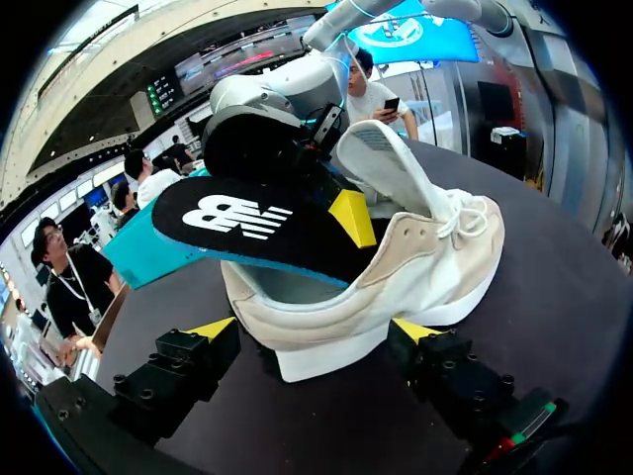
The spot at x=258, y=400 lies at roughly 146mm from the camera.
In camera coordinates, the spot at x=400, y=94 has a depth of 3004mm.
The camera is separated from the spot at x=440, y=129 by 1435mm.
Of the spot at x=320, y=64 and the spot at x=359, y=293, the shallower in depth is the spot at x=359, y=293.
